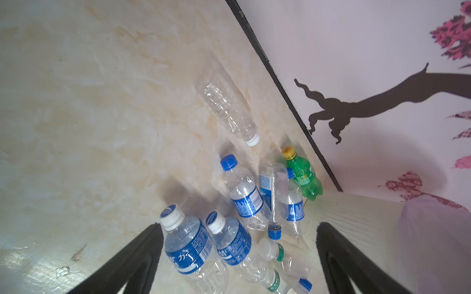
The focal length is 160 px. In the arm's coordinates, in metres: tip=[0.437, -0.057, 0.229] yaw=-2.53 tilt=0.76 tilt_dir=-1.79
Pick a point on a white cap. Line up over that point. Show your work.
White cap: pixel (215, 219)
Going straight down, the gripper lands at: (159, 175)
Gap right in the image ≈ 0.080 m
Gap up in the image ≈ -0.073 m
Image right, in the arm's axes = (cos(yaw), sin(yaw)) = (cos(-2.53), sin(-2.53)) = (-0.819, -0.574)
Image up, in the arm's axes = (-sin(yaw), cos(yaw)) = (0.574, -0.819)
Move = gap right · image right + gap up · image up = 0.080 · (-0.819, -0.574) + (-0.073) · (0.574, -0.819) = (-0.107, 0.014) m
Target = tip + move = (0.437, -0.057) + (-0.107, 0.014) = (0.330, -0.043) m
Length of the move = √((-0.107)² + 0.014²) = 0.108 m
Lined up before moving (within 0.02 m)? 0.108 ≥ 0.02, so no
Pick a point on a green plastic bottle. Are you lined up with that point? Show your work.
Green plastic bottle: pixel (306, 179)
Going straight down, the gripper lands at: (159, 175)
Gap right in the image ≈ 0.331 m
Gap up in the image ≈ -0.035 m
Image right, in the arm's axes = (cos(yaw), sin(yaw)) = (cos(-2.53), sin(-2.53)) = (-0.819, -0.574)
Image up, in the arm's axes = (-sin(yaw), cos(yaw)) = (0.574, -0.819)
Move = gap right · image right + gap up · image up = 0.331 · (-0.819, -0.574) + (-0.035) · (0.574, -0.819) = (-0.291, -0.161) m
Target = tip + move = (0.437, -0.057) + (-0.291, -0.161) = (0.146, -0.218) m
Length of the move = √((-0.291)² + (-0.161)²) = 0.333 m
Lined up (within 0.02 m)? 0.333 ≥ 0.02, so no
